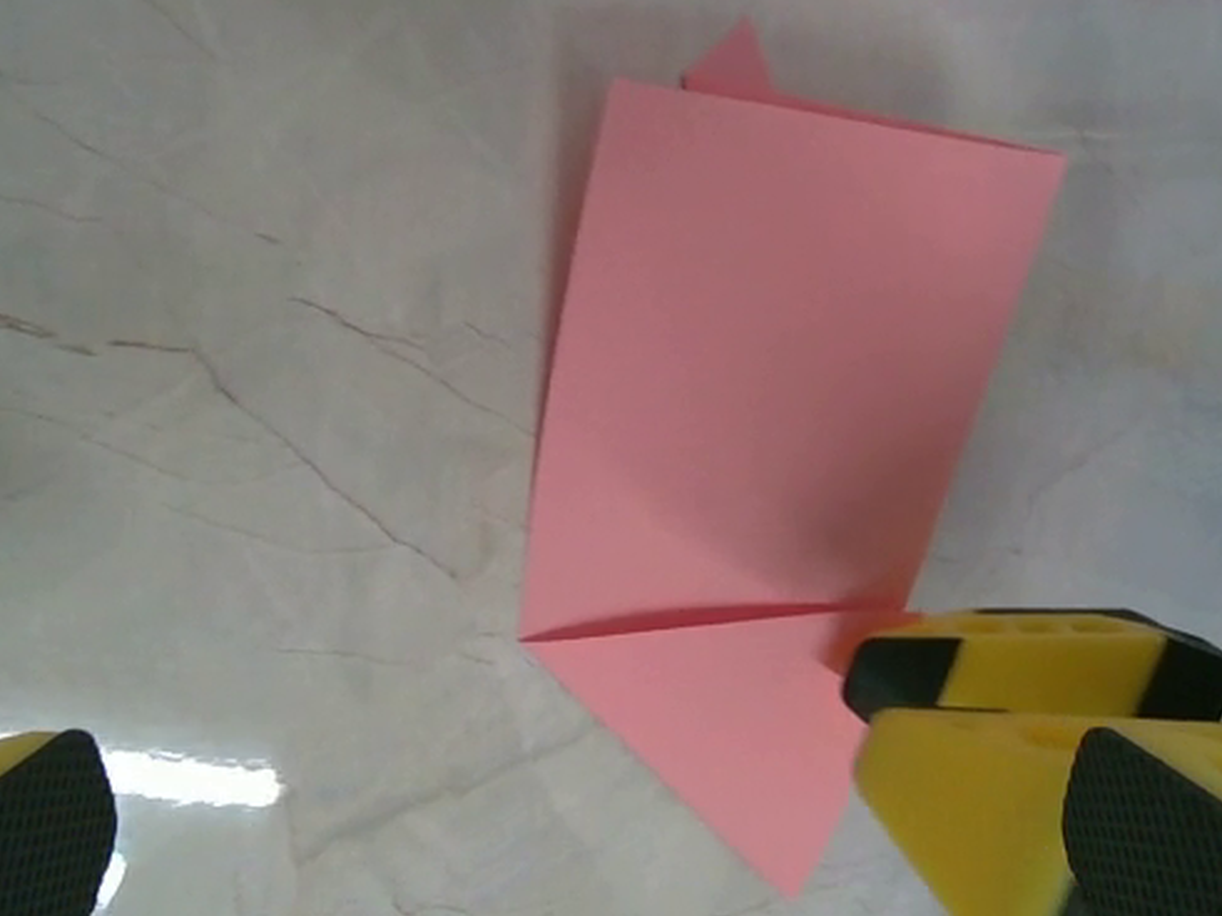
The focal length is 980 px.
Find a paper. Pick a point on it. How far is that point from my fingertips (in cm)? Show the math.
Where the fingertips would meet: pixel (584, 781), depth: about 9.3 cm
Paper: pixel (797, 277), depth: about 18.8 cm
Ahead = object depth - fingertip depth = 18.8 - 9.3 = 9.5 cm
Right of the fingertips: about 4.2 cm
Down from the fingertips: about -6.1 cm
Distance = sqrt(ahead^2 + right^2 + down^2) = sqrt(9.5^2 + 4.2^2 + (-6.1)^2) = 12.0 cm
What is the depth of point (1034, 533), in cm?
30.7
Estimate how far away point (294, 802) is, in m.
0.153
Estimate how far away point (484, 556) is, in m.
0.165
